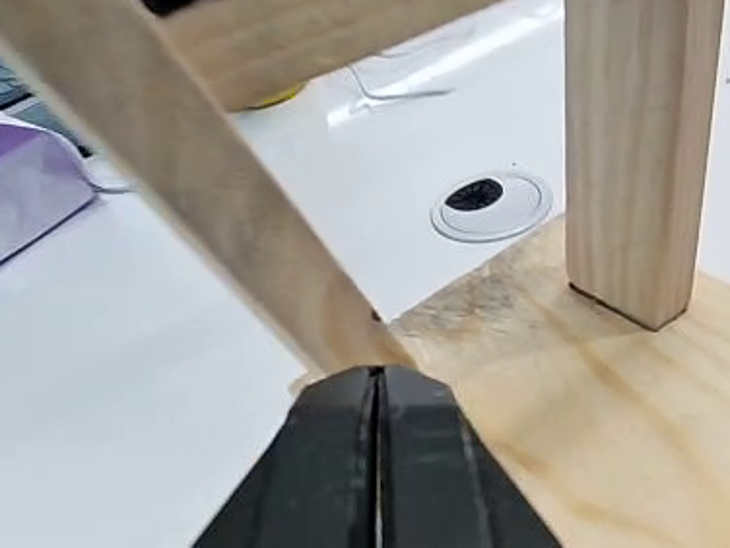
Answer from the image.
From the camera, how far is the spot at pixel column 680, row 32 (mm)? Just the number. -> 147
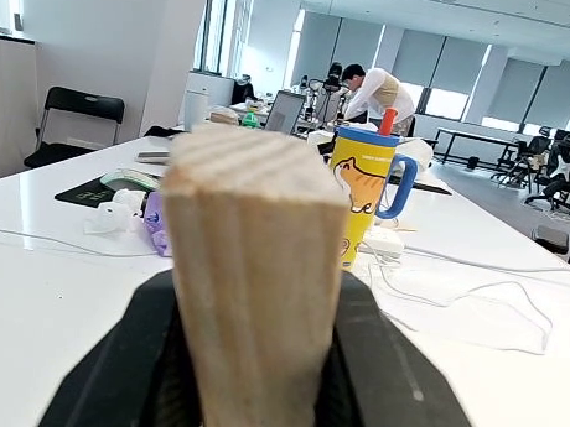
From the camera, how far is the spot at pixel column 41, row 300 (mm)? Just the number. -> 359
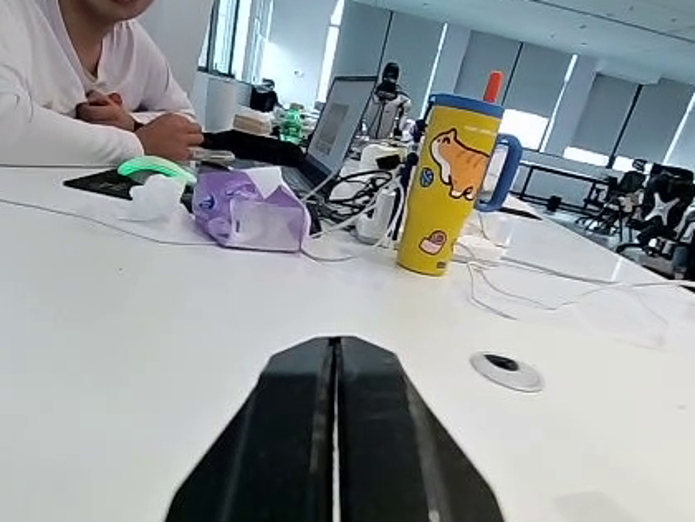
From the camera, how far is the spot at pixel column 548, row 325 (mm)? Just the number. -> 549
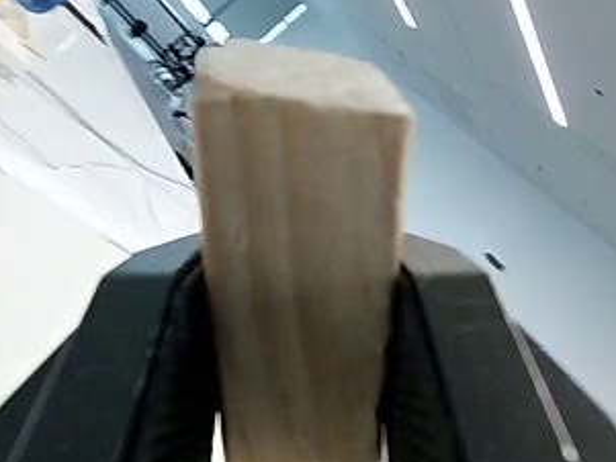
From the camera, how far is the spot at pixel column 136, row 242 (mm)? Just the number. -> 648
